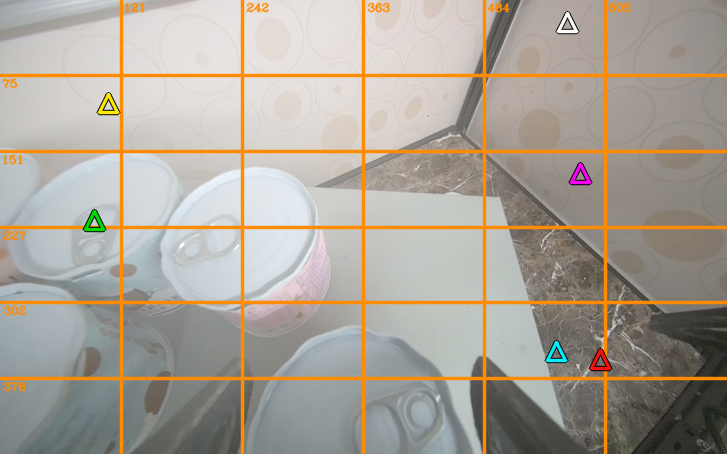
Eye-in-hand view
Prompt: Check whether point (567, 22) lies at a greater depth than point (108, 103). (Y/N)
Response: Y

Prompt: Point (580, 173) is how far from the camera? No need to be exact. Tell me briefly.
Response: The depth is 61 cm.

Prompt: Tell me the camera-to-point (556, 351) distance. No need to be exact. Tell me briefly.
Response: Maybe 48 cm.

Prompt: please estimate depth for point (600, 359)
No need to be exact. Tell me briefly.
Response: 47 cm or so.

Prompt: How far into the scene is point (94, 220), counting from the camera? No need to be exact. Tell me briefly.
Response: That's 13 cm.

